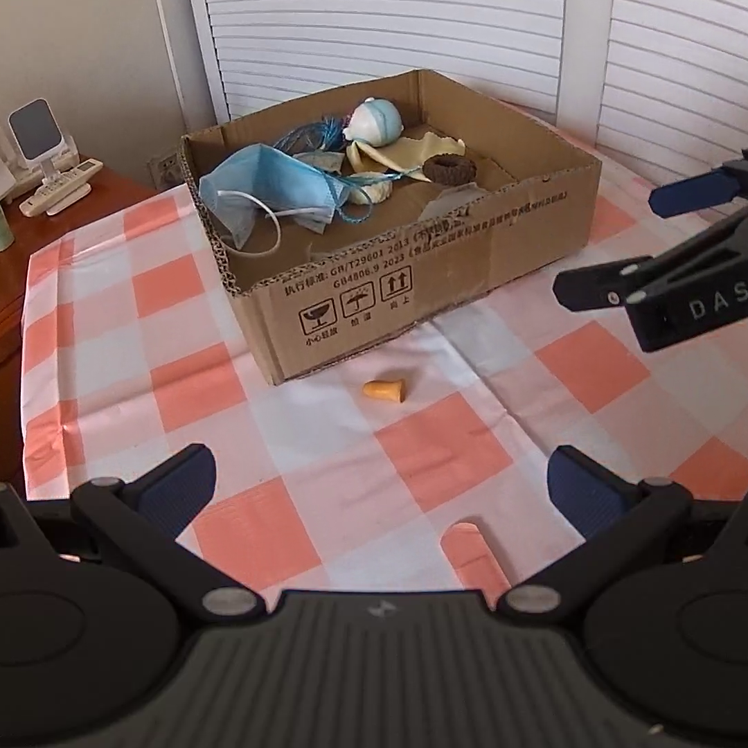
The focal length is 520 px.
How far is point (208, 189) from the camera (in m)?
0.315
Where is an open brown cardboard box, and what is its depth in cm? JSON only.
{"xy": [421, 285], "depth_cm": 30.3}
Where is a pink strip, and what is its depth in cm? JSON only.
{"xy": [474, 558], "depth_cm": 22.5}
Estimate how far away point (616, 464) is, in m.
0.250
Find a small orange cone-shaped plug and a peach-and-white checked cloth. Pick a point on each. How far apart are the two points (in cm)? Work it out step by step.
Small orange cone-shaped plug: at (386, 391), depth ≈ 28.9 cm
Peach-and-white checked cloth: at (436, 451), depth ≈ 26.8 cm
Difference across the image ≈ 4.0 cm
Depth difference = 28.9 − 26.8 = 2.1 cm
Total distance = √(difference across the image² + depth difference²) = √(4.0² + 2.1²) = 4.5 cm
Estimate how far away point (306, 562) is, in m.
0.231
